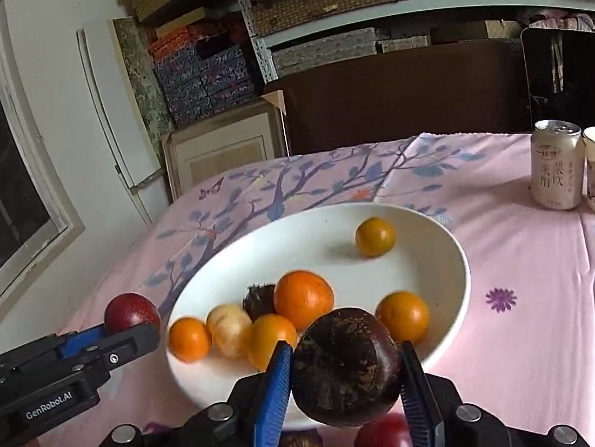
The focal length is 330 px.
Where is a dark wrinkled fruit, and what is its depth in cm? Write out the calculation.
Location: (343, 366)
Edges: (346, 307), (346, 427)
Apparent size = 427 - 307 = 120 px
Actual size ≈ 4.1 cm
Distance = focal length * actual size / apparent size = 330 * 4.1 / 120 = 11.3 cm
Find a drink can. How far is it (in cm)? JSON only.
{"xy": [557, 165], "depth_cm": 28.1}
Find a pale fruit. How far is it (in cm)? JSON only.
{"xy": [230, 330], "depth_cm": 22.8}
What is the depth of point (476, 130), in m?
0.98
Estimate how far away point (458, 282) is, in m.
0.23
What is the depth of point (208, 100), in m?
1.27
